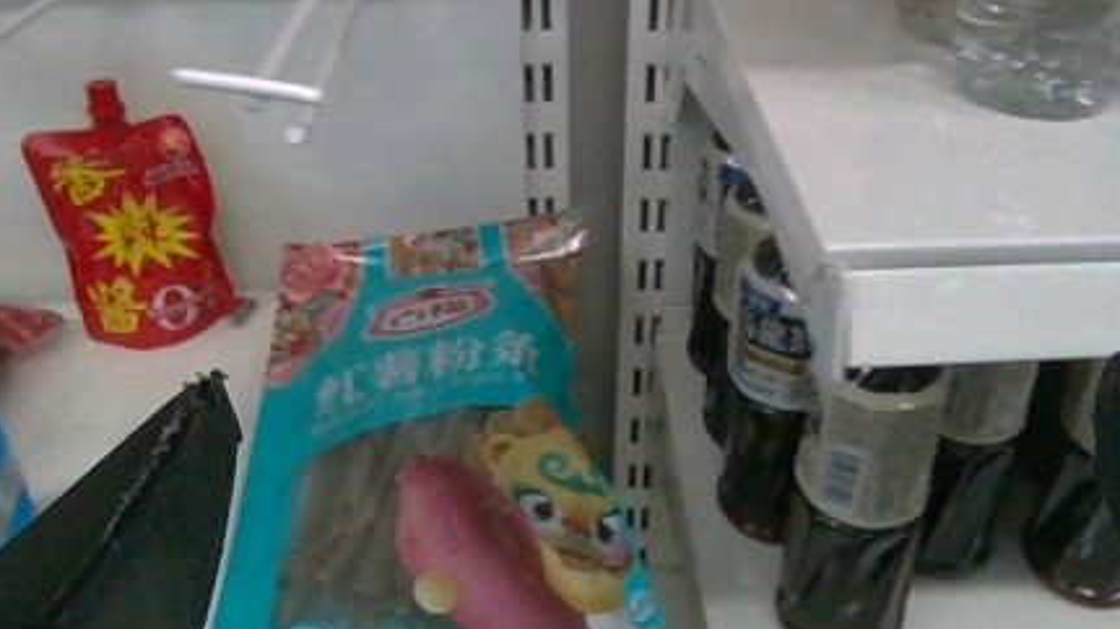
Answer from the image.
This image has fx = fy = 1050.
Pulling the red pouch toward the side edge of the photo it's closest to: right or left?
Left.
To push the red pouch off the nearer of the photo's left and right edges, which side of it do I poke, right or left?
Right.
